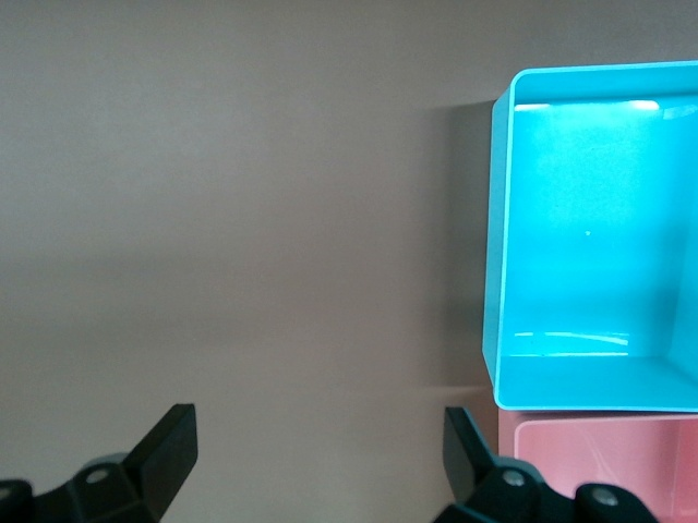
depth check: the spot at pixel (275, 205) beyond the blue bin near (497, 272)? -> Yes
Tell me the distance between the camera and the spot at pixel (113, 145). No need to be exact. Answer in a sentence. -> Seen from the camera, the spot at pixel (113, 145) lies at a depth of 480mm.
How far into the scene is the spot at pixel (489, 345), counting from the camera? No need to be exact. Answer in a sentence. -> The spot at pixel (489, 345) is at a depth of 463mm.
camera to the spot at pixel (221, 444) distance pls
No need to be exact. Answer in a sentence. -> The depth at the spot at pixel (221, 444) is 568mm.
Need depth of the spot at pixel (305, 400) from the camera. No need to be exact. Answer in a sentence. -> The spot at pixel (305, 400) lies at roughly 544mm from the camera.
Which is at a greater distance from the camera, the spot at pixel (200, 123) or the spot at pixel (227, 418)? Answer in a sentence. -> In terms of distance to the camera, between the spot at pixel (200, 123) and the spot at pixel (227, 418) the larger belongs to the spot at pixel (227, 418).
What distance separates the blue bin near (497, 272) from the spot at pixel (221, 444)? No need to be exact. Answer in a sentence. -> The straight-line distance between the blue bin near (497, 272) and the spot at pixel (221, 444) is 425mm.
